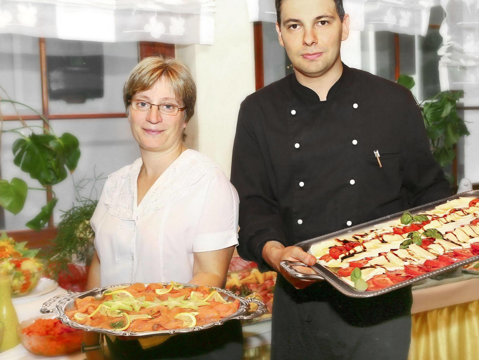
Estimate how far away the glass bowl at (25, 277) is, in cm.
199.8
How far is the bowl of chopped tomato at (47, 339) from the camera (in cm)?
162.3
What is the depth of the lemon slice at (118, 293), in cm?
132.0
